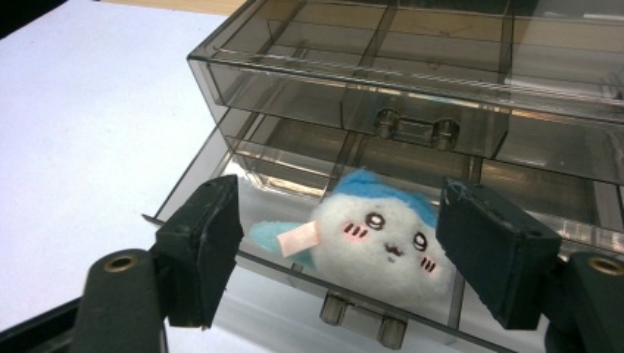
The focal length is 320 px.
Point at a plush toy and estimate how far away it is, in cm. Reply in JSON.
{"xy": [367, 241], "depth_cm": 12.8}
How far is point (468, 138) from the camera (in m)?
0.138
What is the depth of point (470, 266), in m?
0.083
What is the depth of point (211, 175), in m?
0.190
